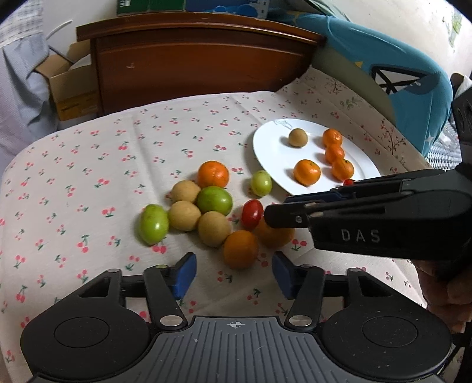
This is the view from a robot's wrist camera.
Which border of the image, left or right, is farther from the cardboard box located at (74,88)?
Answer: right
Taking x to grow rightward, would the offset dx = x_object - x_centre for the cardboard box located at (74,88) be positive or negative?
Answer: negative
